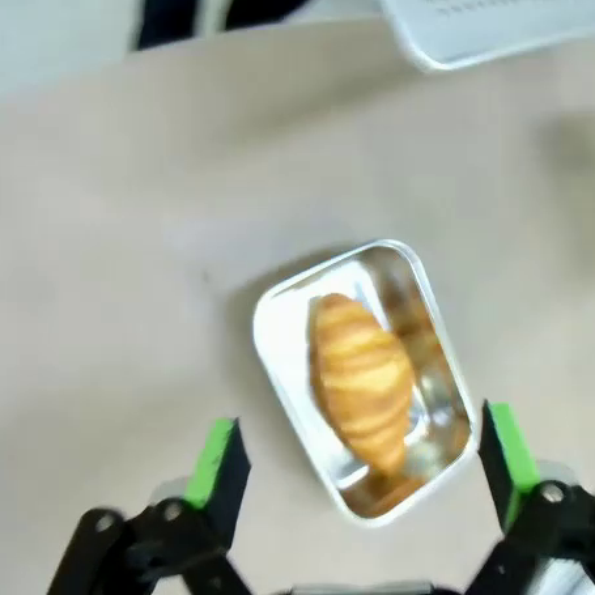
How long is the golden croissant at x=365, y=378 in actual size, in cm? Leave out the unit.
12.0
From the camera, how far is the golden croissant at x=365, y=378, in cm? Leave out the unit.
33.2
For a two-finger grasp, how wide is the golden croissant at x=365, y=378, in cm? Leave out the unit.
7.4
